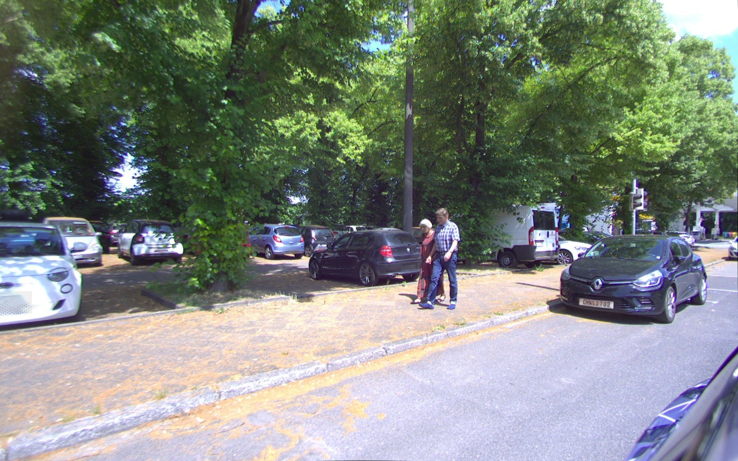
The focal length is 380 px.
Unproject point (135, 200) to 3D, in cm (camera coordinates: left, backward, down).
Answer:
(993, -1660, -106)

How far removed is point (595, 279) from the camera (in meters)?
6.57

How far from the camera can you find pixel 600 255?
750cm

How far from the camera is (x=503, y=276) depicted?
1112cm

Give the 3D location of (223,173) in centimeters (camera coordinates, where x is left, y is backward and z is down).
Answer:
(261, -710, -94)

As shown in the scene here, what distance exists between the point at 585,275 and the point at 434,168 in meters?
21.4

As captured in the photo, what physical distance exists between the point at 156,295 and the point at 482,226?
362 inches

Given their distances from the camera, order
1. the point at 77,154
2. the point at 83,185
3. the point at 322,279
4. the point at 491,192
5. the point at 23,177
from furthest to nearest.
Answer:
1. the point at 83,185
2. the point at 77,154
3. the point at 23,177
4. the point at 491,192
5. the point at 322,279

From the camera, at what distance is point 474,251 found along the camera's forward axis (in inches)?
499

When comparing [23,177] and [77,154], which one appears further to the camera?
[77,154]

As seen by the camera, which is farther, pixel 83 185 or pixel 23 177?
pixel 83 185

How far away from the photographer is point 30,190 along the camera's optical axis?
880 inches

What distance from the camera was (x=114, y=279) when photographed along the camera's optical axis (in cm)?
1042

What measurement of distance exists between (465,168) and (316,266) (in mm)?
5694

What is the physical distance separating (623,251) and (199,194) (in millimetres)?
9015

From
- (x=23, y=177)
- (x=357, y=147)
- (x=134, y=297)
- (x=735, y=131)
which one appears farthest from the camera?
(x=735, y=131)

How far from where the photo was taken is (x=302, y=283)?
10397mm

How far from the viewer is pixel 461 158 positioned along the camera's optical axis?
42.2ft

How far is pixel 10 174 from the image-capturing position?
21.1 metres

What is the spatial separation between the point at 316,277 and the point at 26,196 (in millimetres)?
21512

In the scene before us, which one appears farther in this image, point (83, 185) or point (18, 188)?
point (83, 185)

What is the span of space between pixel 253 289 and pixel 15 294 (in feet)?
15.5

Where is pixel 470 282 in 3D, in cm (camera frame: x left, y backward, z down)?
(-274, -980, 139)
